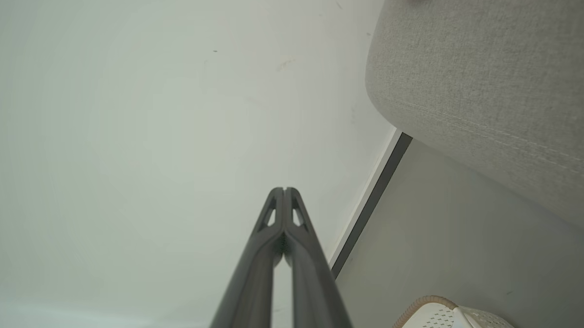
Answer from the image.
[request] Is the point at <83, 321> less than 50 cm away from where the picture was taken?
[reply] no
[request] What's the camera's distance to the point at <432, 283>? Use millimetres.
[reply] Somewhere near 548 mm.
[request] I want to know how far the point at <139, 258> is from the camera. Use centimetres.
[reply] Depth: 75.8 cm.
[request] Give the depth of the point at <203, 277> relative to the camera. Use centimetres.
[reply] Looks like 81.8 cm.
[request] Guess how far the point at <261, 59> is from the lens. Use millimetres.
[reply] About 592 mm from the camera.
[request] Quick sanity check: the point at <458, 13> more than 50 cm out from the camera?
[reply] no
